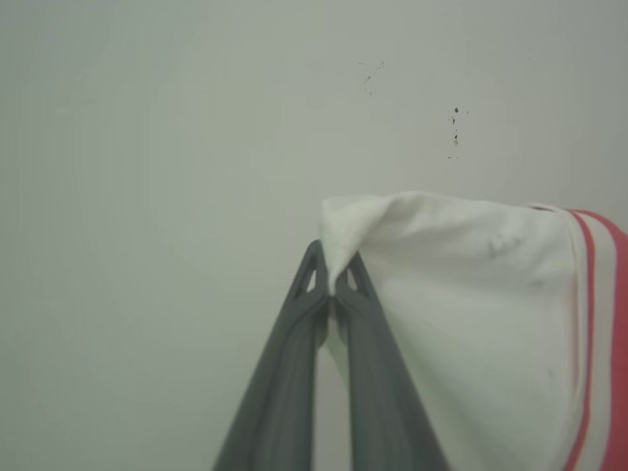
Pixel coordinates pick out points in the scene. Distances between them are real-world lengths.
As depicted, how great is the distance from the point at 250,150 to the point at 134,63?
0.147 m

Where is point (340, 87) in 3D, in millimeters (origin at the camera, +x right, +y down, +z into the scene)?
(30, -171, 361)

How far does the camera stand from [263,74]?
351 millimetres

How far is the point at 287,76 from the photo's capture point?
0.353 metres

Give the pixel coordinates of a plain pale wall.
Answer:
[125,130]

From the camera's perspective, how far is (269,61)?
34.9 cm

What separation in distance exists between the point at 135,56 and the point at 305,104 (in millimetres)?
181

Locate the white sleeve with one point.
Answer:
(472, 294)

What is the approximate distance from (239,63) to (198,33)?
51mm

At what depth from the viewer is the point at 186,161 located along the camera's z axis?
359mm

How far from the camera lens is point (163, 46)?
1.118 feet

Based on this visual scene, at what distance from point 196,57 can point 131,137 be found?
0.109 metres

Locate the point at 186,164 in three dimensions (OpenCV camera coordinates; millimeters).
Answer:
(-138, -77, 360)

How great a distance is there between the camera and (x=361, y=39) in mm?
352

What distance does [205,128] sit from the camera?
13.97 inches

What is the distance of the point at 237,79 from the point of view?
13.76 inches
